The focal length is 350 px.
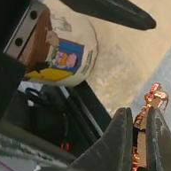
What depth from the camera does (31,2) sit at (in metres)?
0.226

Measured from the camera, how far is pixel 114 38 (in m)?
0.526

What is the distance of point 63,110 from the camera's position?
22.99 inches

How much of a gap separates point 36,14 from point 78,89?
0.357 metres

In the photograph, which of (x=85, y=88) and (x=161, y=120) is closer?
(x=161, y=120)

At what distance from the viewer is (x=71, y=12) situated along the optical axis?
62.1cm

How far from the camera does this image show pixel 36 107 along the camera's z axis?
0.558 metres

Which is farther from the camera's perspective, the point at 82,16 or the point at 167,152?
the point at 82,16

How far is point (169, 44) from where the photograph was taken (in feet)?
1.431

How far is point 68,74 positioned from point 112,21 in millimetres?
355

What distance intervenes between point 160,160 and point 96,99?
0.456 meters

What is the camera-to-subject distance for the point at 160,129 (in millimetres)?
111

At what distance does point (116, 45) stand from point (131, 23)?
34.0 centimetres

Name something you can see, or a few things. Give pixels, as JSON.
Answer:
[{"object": "brooch", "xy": [147, 107]}]

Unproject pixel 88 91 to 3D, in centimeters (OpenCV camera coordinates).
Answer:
(0.6, 0.9, 56.1)

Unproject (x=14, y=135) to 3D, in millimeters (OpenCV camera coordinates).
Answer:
(-33, 23, 173)

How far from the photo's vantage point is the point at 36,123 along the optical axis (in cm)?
53.5

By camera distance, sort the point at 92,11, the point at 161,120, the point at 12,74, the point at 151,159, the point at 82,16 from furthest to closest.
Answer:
the point at 82,16
the point at 12,74
the point at 92,11
the point at 161,120
the point at 151,159
